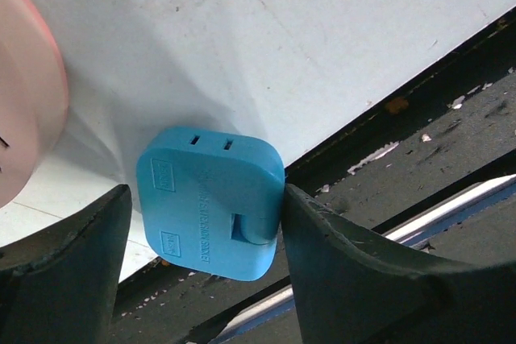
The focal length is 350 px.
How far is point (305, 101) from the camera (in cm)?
13.8
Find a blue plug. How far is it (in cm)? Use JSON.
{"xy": [209, 172], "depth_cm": 12.5}
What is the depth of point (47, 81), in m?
0.12
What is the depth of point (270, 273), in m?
0.19
